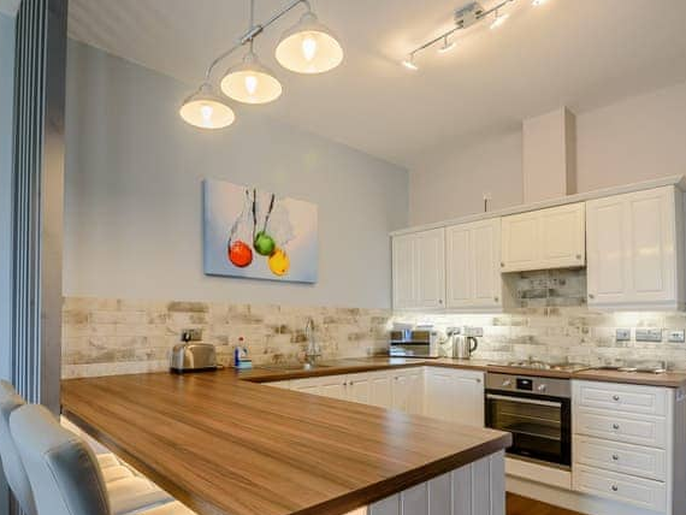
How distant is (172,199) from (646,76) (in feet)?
10.8

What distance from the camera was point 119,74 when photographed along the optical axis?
2830 millimetres

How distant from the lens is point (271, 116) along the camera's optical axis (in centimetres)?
369

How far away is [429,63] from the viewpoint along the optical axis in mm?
2970

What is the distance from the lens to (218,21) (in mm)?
2519

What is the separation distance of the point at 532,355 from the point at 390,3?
2.86 m

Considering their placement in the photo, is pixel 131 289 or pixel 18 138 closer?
pixel 18 138

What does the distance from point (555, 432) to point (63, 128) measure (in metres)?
3.31

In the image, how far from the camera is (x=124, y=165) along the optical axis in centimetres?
280

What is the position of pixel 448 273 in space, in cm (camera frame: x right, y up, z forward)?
(95, -15, 412)

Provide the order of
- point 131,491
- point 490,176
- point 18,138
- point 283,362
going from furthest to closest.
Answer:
point 490,176
point 283,362
point 18,138
point 131,491

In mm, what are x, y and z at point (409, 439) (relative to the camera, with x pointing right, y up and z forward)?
(180, -494, 1222)

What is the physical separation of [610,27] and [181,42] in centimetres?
245

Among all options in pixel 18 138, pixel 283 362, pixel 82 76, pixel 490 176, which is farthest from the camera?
pixel 490 176

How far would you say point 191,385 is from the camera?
221 centimetres

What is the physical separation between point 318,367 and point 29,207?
2022 millimetres

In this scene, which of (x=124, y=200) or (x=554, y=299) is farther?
(x=554, y=299)

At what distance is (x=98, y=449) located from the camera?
82.7 inches

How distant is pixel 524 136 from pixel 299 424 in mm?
3325

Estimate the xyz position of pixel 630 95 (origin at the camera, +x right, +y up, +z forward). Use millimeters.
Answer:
(2101, 1184, 3433)

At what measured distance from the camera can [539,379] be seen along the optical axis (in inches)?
123

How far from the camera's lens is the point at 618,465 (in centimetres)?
280

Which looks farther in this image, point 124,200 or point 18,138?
point 124,200
